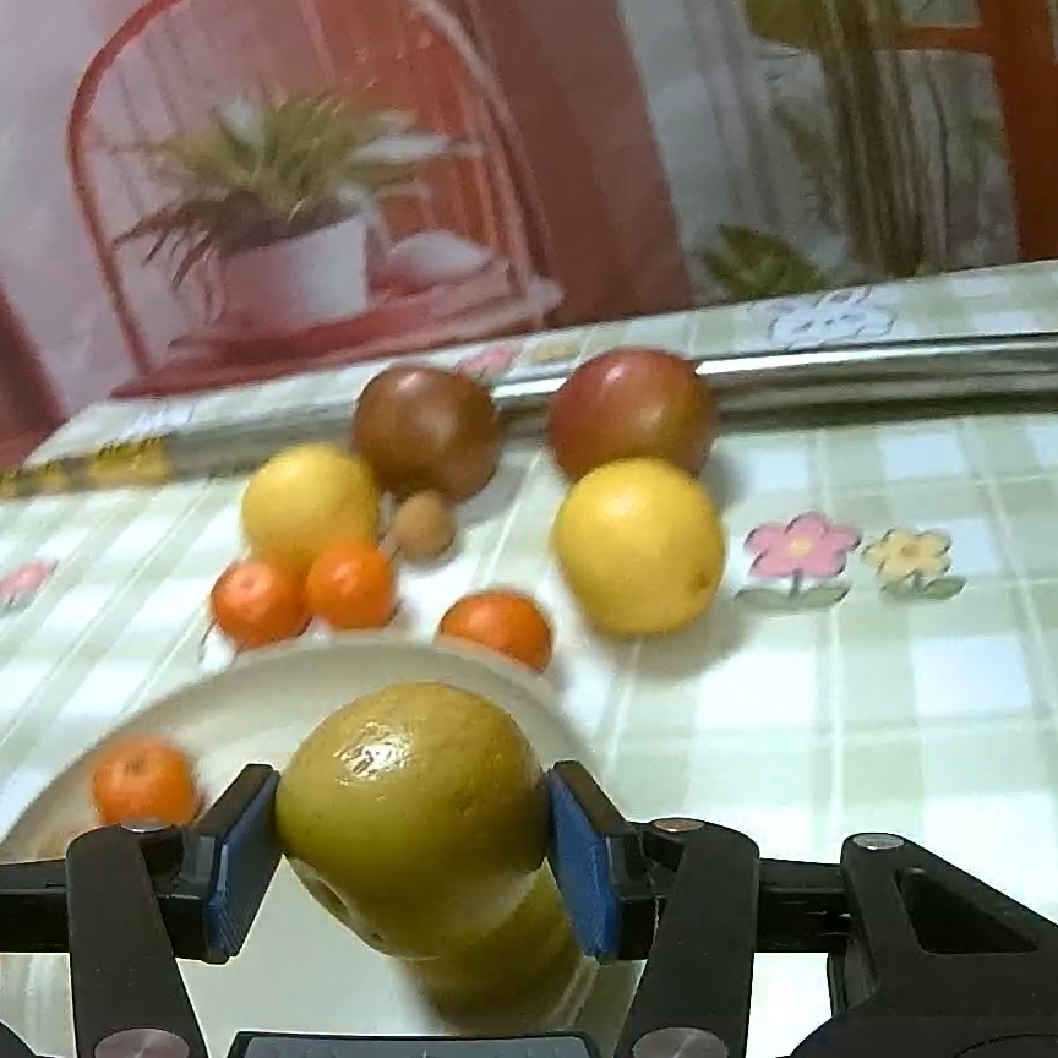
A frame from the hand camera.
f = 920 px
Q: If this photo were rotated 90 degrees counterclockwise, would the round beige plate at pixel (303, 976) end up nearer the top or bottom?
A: Bottom.
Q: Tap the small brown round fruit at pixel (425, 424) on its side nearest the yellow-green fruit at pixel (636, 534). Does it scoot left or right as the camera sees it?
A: Left.
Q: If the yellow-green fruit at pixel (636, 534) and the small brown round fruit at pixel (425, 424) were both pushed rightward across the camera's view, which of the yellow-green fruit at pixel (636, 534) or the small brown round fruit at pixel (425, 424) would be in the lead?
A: The yellow-green fruit.
